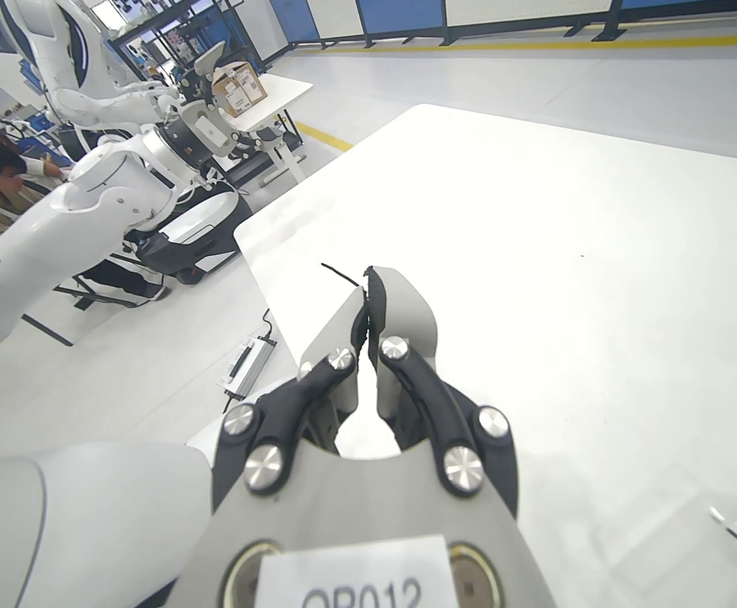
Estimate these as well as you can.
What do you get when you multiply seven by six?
Seven multiplied by six is forty-two.
Is point (294, 119) more in the foreground than point (409, 163)? Write 1 for yes and 0 for no.
0
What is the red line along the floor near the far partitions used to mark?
The line on the floor near the partitions is yellow, not red.
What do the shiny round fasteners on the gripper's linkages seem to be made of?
They seem to be made of metal.
Depth to the cardboard box located at (239, 86), please. Give it in m.
1.32
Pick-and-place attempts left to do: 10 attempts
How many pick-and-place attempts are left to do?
10 attempts
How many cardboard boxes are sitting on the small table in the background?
One cardboard box
How far away does point (277, 184) sit from the point where this was shot (m)?
2.16
